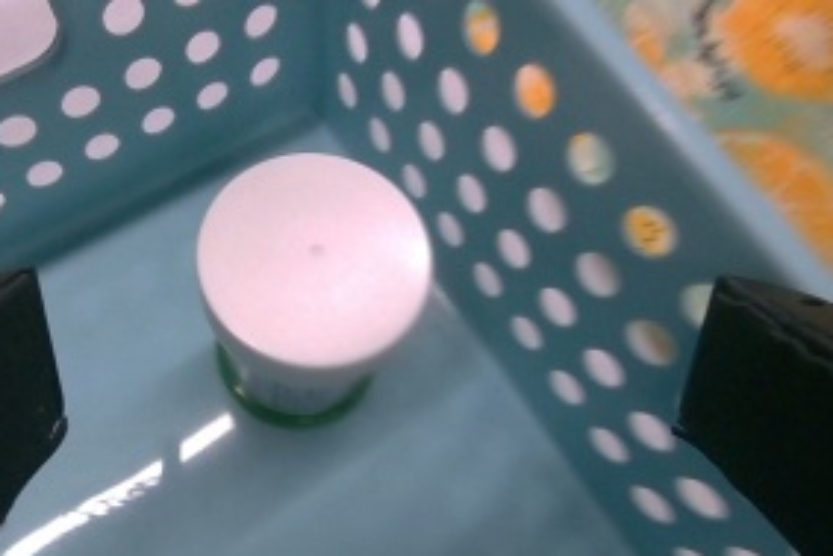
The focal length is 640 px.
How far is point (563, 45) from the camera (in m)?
0.098
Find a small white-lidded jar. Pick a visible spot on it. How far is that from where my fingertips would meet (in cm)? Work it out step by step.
Where the fingertips would meet: at (354, 325), depth ≈ 10.8 cm
Small white-lidded jar: at (313, 278), depth ≈ 10.8 cm
Ahead = object depth - fingertip depth = 10.8 - 10.8 = 0.0 cm
Right of the fingertips ≈ -0.7 cm
Down from the fingertips ≈ -0.8 cm
Straight-line distance = √(ahead² + right² + down²) = √(0.0² + (-0.7)² + (-0.8)²) = 1.1 cm
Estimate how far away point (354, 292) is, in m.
0.108
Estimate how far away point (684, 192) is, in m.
0.092
